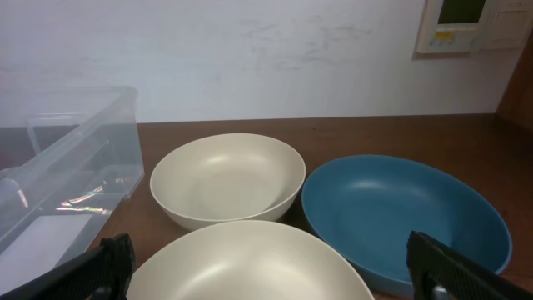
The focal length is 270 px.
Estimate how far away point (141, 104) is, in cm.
60.3
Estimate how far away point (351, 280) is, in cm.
21.7
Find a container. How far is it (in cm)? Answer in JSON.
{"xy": [71, 161], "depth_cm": 28.5}
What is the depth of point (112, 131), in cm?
34.6
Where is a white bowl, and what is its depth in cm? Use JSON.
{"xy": [228, 178], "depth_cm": 41.9}
